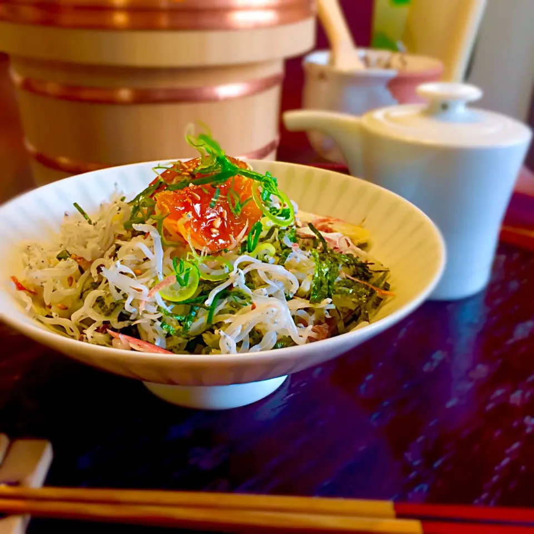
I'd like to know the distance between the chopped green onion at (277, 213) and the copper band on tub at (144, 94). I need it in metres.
Roughly 0.160 m.
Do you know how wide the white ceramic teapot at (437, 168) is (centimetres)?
About 8.8 cm across.
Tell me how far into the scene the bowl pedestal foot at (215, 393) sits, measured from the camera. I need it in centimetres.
Roughly 35.4 cm from the viewpoint.
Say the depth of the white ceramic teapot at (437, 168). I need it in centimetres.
42.0 cm, roughly.
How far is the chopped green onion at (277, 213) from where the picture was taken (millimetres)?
Approximately 370 mm.
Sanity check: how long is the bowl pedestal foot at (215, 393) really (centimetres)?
It comes to about 6.1 cm.
